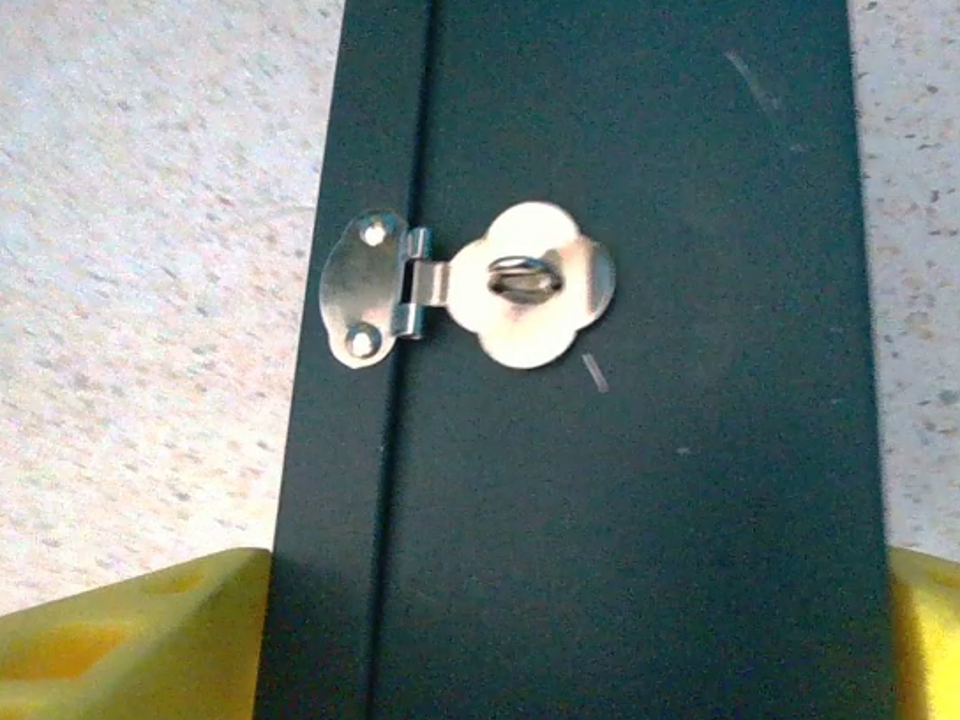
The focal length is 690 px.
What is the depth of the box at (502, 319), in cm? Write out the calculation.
Actual size ≈ 7.3 cm
Edge pixels: (302, 319), (869, 319)
Apparent size = 869 − 302 = 567 px
Distance = focal length × actual size / apparent size = 690 × 7.3 / 567 = 8.9 cm
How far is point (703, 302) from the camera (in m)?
0.086
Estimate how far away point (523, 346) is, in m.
0.088
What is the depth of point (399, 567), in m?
0.087
